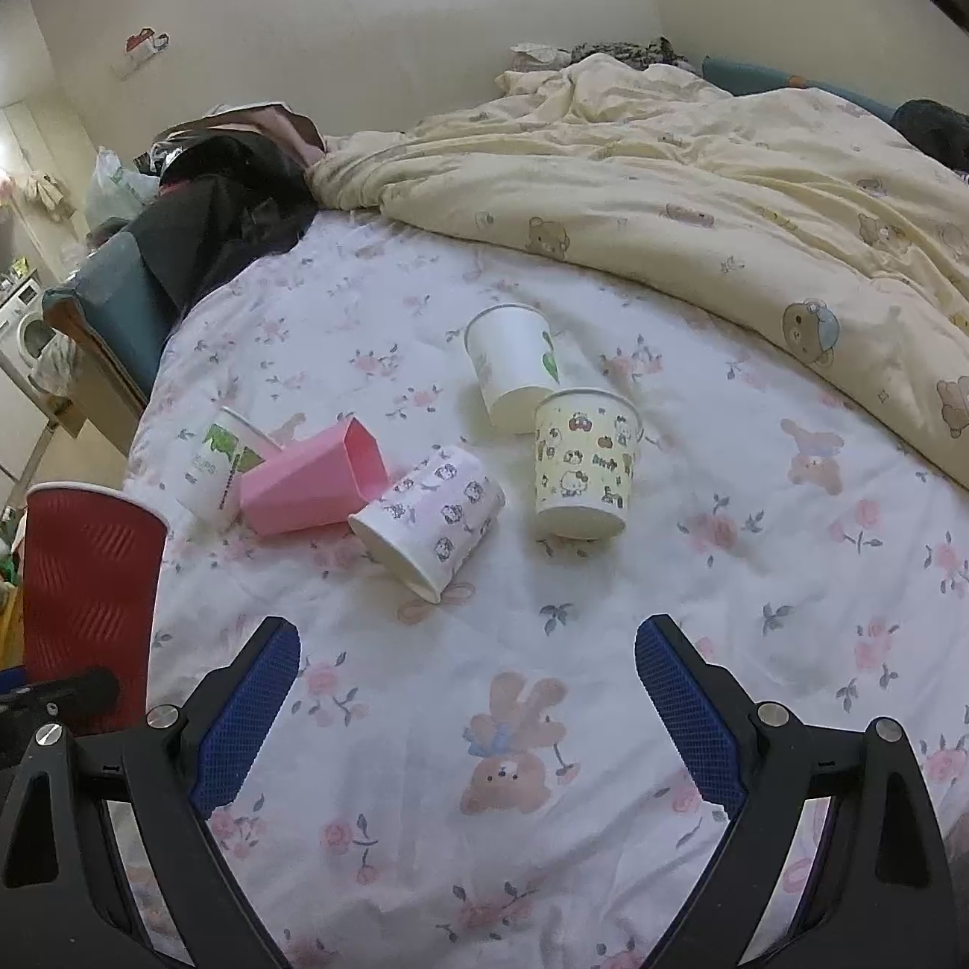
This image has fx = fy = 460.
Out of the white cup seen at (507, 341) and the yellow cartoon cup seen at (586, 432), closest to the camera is the yellow cartoon cup.
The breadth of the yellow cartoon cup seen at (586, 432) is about 5.7 cm.
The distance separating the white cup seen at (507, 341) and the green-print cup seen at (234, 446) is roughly 21.5 cm.
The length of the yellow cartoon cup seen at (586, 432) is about 8.6 cm.
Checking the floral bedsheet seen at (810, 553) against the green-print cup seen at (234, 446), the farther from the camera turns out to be the green-print cup.
